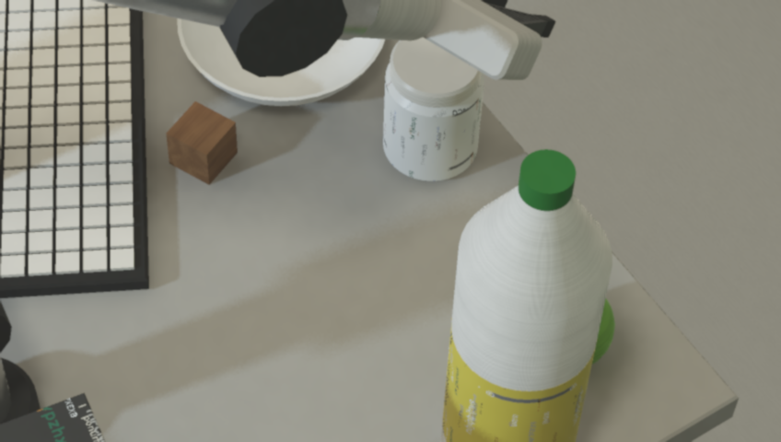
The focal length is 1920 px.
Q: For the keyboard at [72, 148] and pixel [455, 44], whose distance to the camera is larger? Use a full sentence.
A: Looking at the keyboard at [72, 148] and pixel [455, 44], the one further back is the keyboard at [72, 148].
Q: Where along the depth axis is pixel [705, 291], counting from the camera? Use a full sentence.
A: Pixel [705, 291] is at a depth of 7.7 ft.
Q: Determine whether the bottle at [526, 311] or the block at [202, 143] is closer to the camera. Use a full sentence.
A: Between the block at [202, 143] and the bottle at [526, 311], the nearer to the camera turns out to be the bottle.
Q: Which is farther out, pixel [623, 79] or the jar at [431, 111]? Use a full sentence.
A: Comparing the jar at [431, 111] and pixel [623, 79], the more distant object is pixel [623, 79].
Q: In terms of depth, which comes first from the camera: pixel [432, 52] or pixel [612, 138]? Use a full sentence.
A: Out of pixel [432, 52] and pixel [612, 138], closest to the camera is pixel [432, 52].
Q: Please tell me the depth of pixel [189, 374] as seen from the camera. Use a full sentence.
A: In camera coordinates, pixel [189, 374] has a depth of 4.3 ft.
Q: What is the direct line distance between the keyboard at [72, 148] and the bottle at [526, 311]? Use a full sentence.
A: The direct distance between the keyboard at [72, 148] and the bottle at [526, 311] works out to 1.5 ft.
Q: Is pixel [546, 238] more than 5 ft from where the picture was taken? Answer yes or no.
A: No
